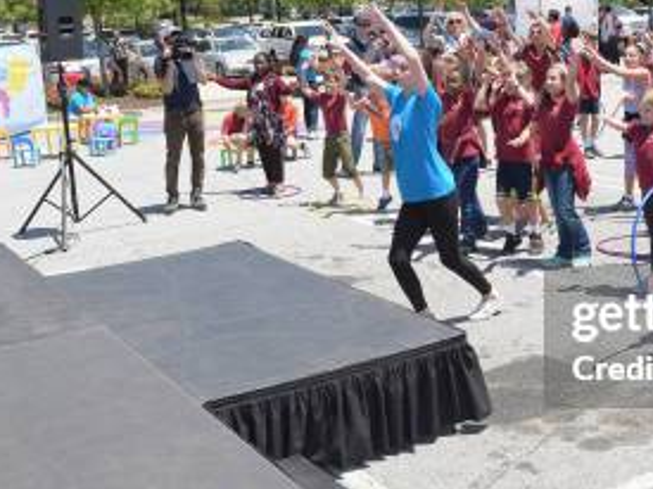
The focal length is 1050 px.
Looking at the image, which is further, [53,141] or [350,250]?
[53,141]

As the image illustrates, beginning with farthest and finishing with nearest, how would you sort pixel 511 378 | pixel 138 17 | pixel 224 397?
1. pixel 138 17
2. pixel 511 378
3. pixel 224 397

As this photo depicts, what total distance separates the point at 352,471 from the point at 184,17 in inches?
1816

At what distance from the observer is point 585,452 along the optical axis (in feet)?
17.4

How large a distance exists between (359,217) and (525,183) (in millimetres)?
2891

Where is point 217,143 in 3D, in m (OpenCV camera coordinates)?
(-1.91, -1.78, 18.63)

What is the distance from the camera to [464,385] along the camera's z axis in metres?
5.61

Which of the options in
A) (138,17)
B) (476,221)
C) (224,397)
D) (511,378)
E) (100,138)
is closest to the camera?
(224,397)

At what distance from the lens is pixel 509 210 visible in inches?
360

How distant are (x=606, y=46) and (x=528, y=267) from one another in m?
13.8

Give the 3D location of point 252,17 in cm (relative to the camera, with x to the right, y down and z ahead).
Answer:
(-472, -1463, 6763)

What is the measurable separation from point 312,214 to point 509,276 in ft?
12.6

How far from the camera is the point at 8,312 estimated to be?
6.32 m

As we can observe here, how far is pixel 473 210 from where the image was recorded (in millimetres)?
9554

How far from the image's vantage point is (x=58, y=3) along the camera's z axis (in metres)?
11.1

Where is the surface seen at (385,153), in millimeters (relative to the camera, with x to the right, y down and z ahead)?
(647, -993, 11359)

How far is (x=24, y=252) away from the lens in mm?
10884

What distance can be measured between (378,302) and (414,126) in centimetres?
114

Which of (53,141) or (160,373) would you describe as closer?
(160,373)

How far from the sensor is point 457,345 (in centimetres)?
557

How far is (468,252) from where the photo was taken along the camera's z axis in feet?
30.9

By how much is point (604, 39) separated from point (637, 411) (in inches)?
671

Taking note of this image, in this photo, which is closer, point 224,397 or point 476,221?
point 224,397
